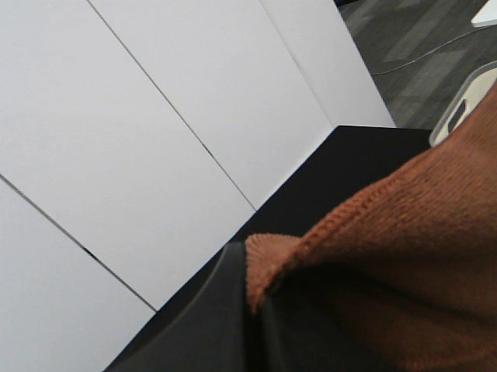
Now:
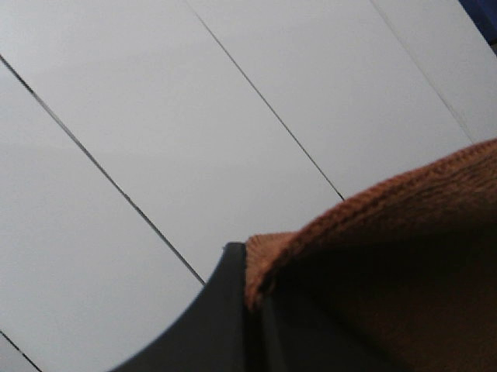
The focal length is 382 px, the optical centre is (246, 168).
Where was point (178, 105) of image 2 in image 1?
[28, 61]
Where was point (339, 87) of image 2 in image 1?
[201, 48]
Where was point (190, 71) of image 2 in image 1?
[40, 23]
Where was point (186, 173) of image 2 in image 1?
[42, 133]
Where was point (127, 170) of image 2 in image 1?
out of view
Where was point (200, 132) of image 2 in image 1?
[56, 90]
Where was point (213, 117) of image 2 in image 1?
[70, 74]
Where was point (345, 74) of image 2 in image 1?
[207, 35]
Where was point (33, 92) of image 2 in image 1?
out of view
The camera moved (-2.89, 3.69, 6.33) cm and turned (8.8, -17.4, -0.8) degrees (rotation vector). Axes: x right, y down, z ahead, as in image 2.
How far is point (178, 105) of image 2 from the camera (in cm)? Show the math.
Same point in image 1: (28, 61)
Lens distortion: small
Without the rotation = (28, 61) rotated by (-8.8, 17.4, 0.8) degrees = (167, 129)
Parallax in y = 129 - 105 = 24 px
Pixels from centre = 129 - 168 = -39 px
Depth = (focal length * move down - pixels from centre * move ahead) / parallax = (382 * 3.69 - (-39) * 6.33) / 24 = (1409.58 - (-246.87)) / 24 = 1656.45 / 24 = 69.0 cm
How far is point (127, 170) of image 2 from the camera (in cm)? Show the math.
Same point in image 1: out of view, so can't triangulate
Depth by eye: about 65.0 cm
